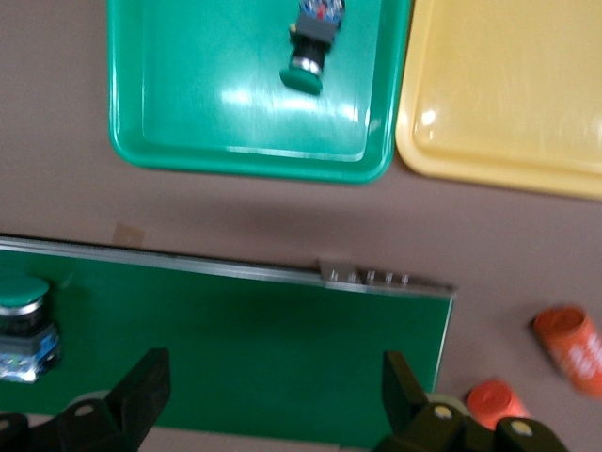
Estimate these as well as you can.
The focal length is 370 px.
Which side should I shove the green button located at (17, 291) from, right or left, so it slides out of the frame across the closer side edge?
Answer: right
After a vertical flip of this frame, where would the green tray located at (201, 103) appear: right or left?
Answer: left
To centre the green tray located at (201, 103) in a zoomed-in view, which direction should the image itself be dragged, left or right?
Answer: right
